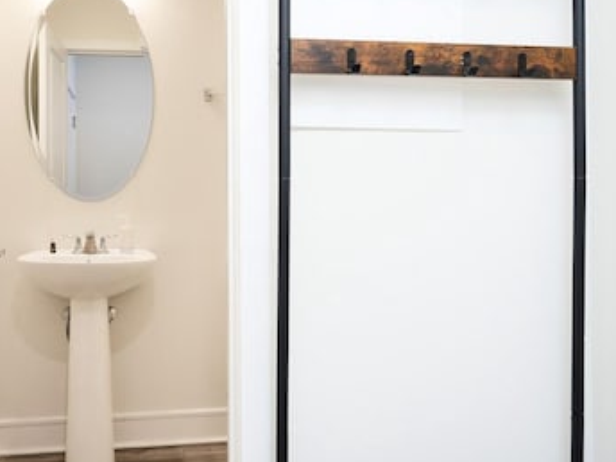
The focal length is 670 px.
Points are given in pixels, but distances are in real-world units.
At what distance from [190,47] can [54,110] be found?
69 cm

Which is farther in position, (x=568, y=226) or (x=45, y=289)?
(x=45, y=289)

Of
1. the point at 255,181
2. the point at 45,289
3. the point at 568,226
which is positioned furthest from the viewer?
the point at 45,289

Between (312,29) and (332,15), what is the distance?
0.06m

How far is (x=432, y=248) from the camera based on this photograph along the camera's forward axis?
1574 millimetres

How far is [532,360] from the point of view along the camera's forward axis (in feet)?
5.46

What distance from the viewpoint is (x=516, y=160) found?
64.0 inches

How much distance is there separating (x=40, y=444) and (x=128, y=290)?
800 mm

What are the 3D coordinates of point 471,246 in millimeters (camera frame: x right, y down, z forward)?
(370, 31, 1605)

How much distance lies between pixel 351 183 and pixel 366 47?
0.30 meters

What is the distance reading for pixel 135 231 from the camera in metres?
3.01

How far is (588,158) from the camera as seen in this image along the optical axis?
1664 millimetres

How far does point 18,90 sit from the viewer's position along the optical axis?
9.23ft

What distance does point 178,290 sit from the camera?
10.1 ft

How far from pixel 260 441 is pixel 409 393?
1.17 ft

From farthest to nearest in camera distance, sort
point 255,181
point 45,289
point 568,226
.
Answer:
1. point 45,289
2. point 568,226
3. point 255,181

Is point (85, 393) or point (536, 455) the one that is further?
point (85, 393)

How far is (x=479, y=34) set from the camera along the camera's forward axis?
1.58m

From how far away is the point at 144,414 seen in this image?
3.09 m

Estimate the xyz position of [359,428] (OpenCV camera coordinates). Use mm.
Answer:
(106, 433, 1545)

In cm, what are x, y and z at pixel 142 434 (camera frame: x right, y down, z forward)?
(-77, 93, 309)

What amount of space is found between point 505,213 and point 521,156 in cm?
14
